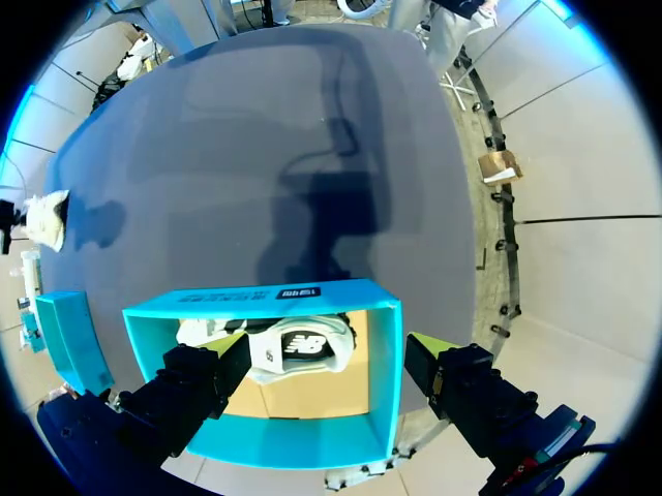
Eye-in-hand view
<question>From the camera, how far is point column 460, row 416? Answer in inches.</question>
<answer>approximately 1.8in</answer>
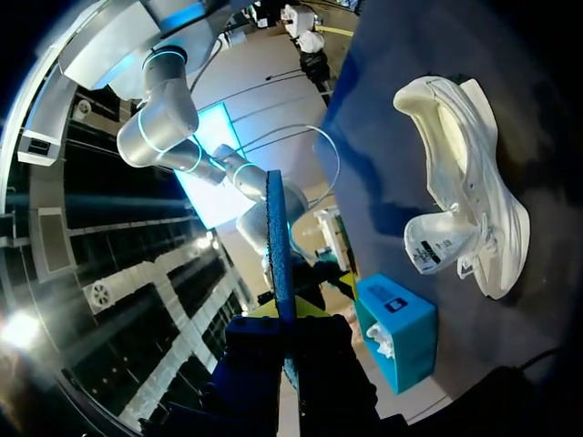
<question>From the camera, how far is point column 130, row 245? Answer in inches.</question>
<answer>approximately 136.4in</answer>
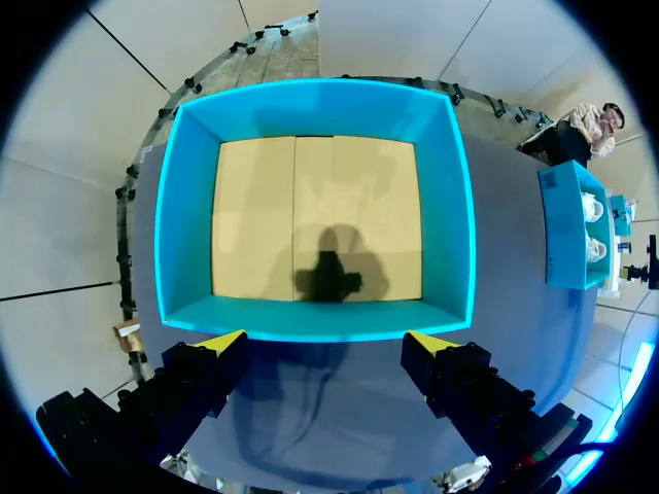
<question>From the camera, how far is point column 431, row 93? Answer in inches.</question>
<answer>approximately 8.0in</answer>
